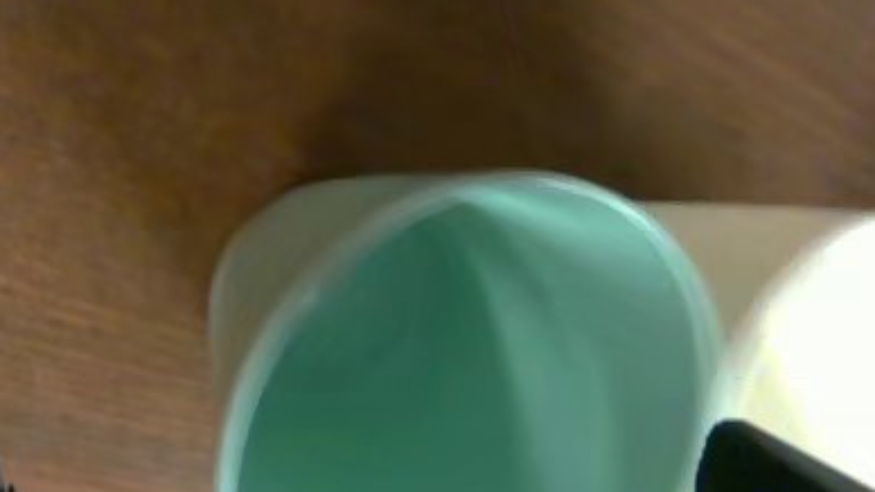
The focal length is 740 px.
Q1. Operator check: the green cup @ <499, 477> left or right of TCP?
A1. right

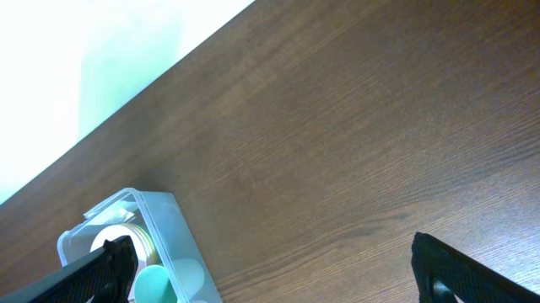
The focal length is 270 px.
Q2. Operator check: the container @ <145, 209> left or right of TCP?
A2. left

